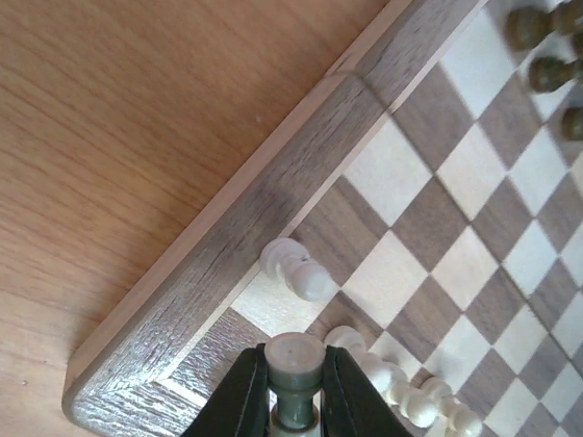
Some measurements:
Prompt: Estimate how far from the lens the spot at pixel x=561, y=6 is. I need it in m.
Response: approximately 0.145 m

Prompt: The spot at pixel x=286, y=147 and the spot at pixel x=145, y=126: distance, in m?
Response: approximately 0.049 m

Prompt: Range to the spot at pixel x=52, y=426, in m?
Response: approximately 0.143 m

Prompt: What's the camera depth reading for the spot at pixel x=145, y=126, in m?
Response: approximately 0.138 m

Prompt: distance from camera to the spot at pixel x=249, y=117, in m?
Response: approximately 0.152 m

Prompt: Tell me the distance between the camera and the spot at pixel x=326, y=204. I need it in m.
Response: approximately 0.142 m

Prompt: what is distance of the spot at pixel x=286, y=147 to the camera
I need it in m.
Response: approximately 0.134 m

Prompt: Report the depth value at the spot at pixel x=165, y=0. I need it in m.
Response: approximately 0.133 m

